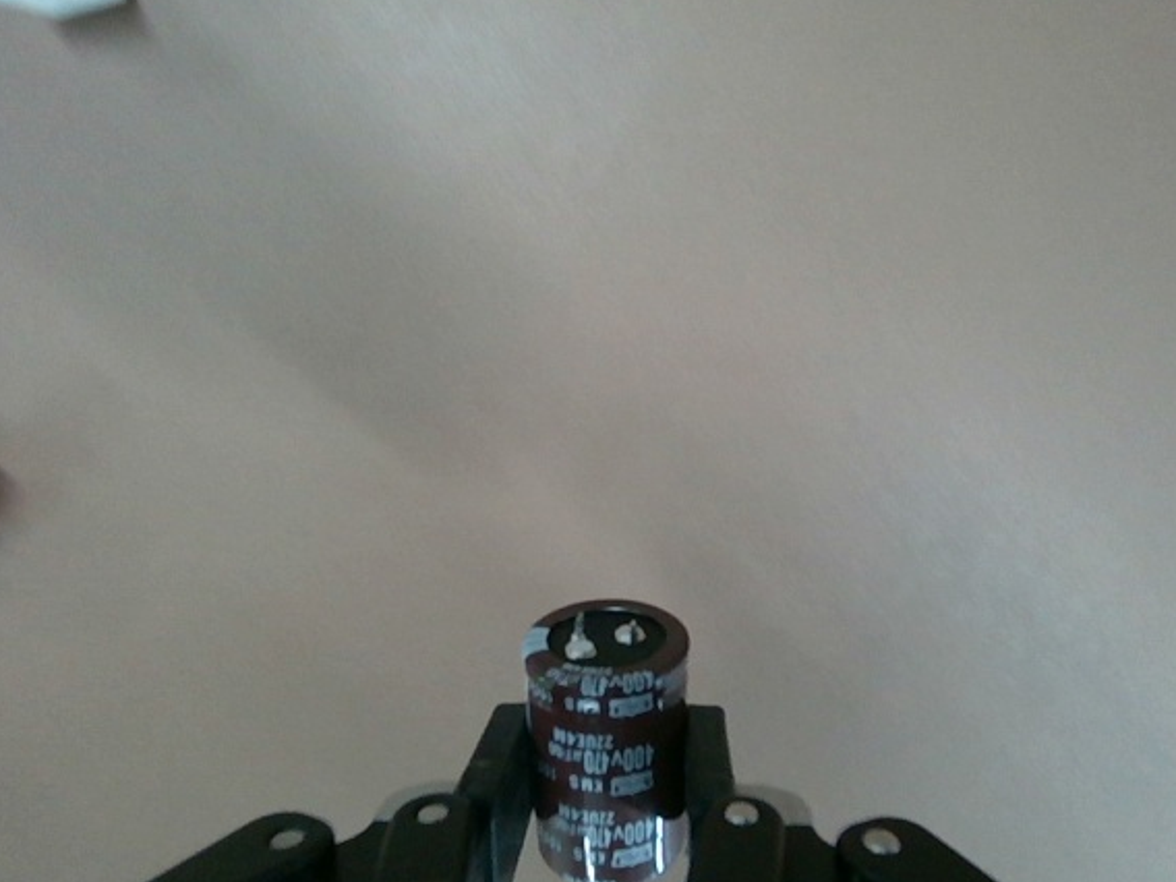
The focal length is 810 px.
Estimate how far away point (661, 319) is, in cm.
26.3
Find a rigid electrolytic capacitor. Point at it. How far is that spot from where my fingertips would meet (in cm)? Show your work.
Where the fingertips would meet: pixel (606, 780), depth ~ 16.4 cm
Rigid electrolytic capacitor: pixel (603, 740), depth ~ 13.4 cm
Forward = object depth - fingertip depth = 13.4 - 16.4 = -3.0 cm
Right of the fingertips ~ 0.1 cm
Down from the fingertips ~ -1.8 cm
Total distance = sqrt(forward**2 + right**2 + down**2) = sqrt((-3.0)**2 + 0.1**2 + (-1.8)**2) = 3.5 cm
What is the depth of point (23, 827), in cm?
31.1
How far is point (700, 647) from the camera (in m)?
0.30
